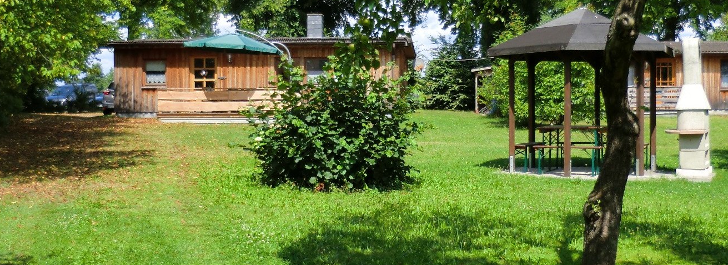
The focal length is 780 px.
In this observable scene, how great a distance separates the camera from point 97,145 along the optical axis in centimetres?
1713

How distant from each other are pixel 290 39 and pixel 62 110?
12.3 meters

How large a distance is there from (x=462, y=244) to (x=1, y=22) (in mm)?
6924

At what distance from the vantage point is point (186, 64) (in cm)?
2699

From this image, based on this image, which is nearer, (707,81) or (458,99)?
(707,81)

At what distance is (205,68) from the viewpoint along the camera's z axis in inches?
1070

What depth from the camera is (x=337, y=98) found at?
1105 cm

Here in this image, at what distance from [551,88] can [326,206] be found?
16.1 meters

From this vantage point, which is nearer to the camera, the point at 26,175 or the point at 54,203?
the point at 54,203

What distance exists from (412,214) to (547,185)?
3742 millimetres

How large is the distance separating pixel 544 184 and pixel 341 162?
3328mm

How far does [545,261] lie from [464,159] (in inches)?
372

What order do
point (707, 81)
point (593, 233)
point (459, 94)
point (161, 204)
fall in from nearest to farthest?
1. point (593, 233)
2. point (161, 204)
3. point (707, 81)
4. point (459, 94)

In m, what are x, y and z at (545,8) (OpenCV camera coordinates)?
(9.60, -6.59, 40.85)

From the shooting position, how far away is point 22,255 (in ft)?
22.8

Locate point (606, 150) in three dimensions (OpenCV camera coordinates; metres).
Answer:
(1.54, 0.12, 4.87)

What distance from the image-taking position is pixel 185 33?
40179mm

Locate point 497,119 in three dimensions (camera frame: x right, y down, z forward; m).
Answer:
(5.38, -0.54, 31.20)

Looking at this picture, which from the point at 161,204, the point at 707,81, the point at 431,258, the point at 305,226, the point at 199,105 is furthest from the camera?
the point at 707,81

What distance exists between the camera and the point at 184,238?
770 cm

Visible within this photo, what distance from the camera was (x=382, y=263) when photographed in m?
6.52

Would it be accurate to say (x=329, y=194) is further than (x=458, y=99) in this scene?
No

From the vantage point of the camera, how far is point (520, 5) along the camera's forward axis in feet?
123
